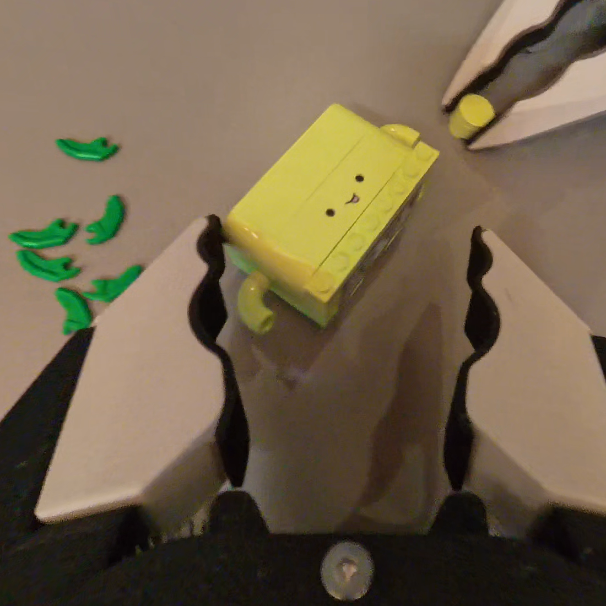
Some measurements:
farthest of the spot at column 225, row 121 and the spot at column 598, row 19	spot at column 598, row 19
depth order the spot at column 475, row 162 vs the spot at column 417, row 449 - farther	spot at column 475, row 162
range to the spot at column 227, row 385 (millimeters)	81
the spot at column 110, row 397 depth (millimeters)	81
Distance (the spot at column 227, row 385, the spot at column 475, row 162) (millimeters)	160
